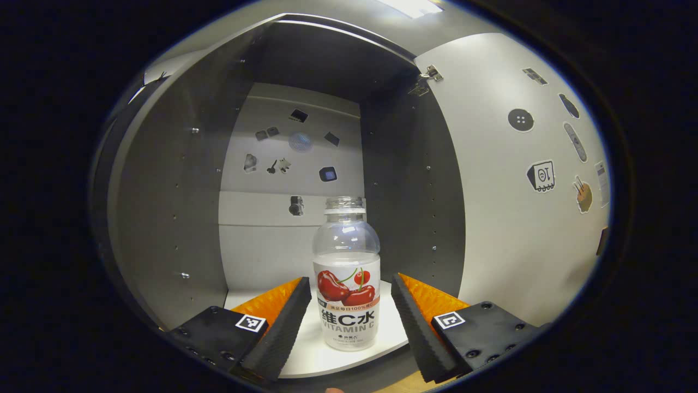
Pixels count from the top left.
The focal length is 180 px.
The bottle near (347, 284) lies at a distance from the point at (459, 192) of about 22 centimeters.
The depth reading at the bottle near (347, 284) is 13 centimeters.
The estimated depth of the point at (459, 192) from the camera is 23 centimeters.
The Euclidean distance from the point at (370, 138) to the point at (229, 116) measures 37 centimeters.
